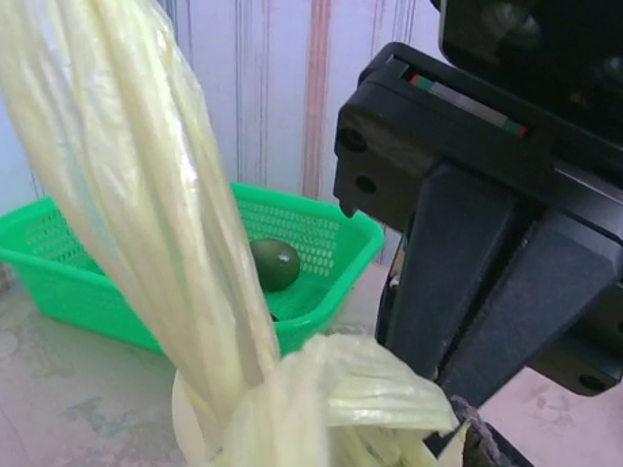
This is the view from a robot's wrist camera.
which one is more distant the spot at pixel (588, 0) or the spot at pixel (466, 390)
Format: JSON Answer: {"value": "spot at pixel (466, 390)"}
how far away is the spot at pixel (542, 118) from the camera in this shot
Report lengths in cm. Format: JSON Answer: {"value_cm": 12.0}
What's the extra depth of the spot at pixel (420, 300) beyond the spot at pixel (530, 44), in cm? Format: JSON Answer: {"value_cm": 2.5}
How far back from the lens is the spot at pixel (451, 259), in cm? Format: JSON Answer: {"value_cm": 10.8}
